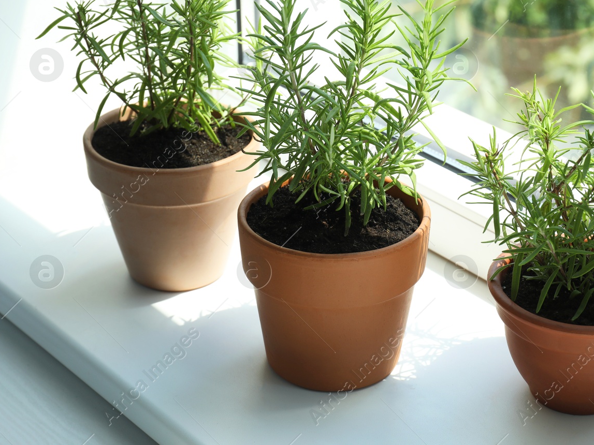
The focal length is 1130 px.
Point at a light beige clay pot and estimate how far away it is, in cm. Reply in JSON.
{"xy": [171, 214], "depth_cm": 85.7}
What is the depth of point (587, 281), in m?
0.747
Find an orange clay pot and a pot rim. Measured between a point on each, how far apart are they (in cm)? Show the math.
Orange clay pot: pixel (333, 303), depth ≈ 75.0 cm
Pot rim: pixel (593, 329), depth ≈ 71.7 cm
Gap across the image ≈ 16.6 cm
Depth gap = 75.0 - 71.7 = 3.3 cm
Distance = √(gap across the image² + depth gap²) = √(16.6² + 3.3²) = 16.9 cm
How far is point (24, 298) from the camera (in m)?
0.898
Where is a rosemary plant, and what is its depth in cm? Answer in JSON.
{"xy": [345, 103], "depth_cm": 75.2}
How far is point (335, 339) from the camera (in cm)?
77.1
